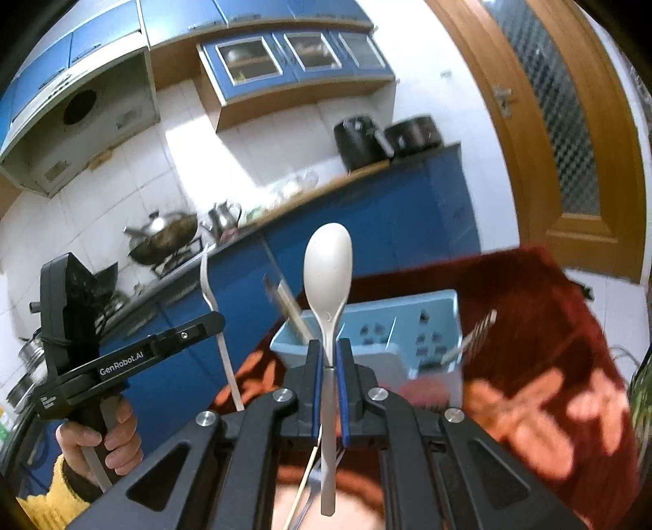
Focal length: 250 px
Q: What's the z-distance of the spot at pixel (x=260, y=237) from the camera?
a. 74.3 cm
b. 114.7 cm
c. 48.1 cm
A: a.
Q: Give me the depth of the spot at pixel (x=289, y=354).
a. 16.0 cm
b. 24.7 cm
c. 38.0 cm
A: b.
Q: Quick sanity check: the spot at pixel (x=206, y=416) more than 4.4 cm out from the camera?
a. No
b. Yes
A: b.
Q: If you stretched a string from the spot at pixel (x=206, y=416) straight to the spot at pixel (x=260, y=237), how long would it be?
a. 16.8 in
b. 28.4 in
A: b.
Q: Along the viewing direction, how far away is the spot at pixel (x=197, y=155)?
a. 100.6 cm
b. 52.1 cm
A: a.
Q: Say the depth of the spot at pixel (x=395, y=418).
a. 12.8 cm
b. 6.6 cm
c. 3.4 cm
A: b.
